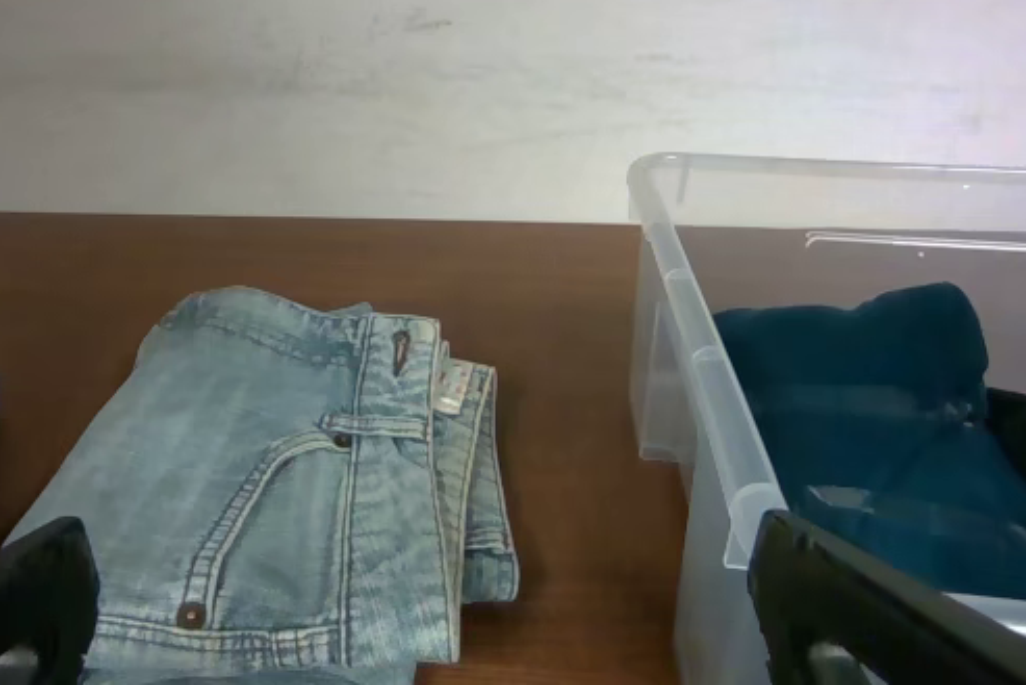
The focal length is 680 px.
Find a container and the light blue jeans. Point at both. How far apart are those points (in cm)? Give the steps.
Container: at (771, 230), depth ≈ 36.0 cm
Light blue jeans: at (271, 479), depth ≈ 29.7 cm
Offset across the image ≈ 27.8 cm
Depth offset = 36.0 - 29.7 = 6.3 cm
Straight-line distance = √(offset across the image² + depth offset²) = √(27.8² + 6.3²) = 28.5 cm
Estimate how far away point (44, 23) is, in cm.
57.2
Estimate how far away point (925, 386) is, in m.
0.271
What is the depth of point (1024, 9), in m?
0.515
